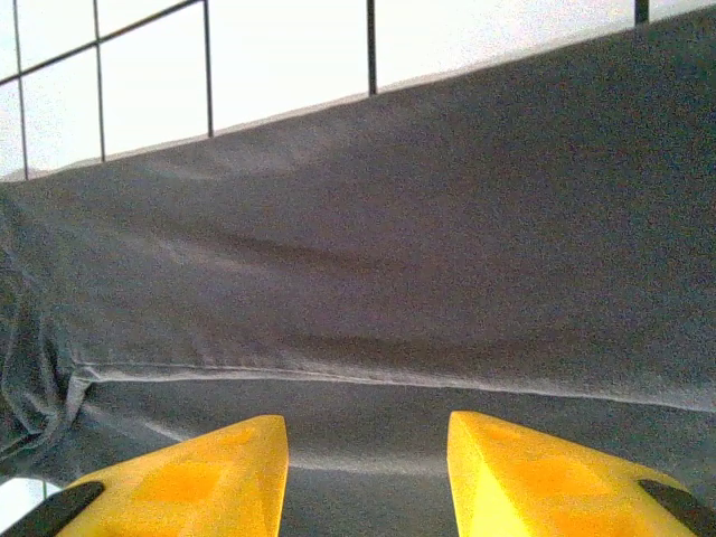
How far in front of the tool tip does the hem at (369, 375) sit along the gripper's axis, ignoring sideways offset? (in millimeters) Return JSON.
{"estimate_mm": 88}
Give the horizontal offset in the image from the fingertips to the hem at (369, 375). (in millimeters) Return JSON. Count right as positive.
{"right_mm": 3}
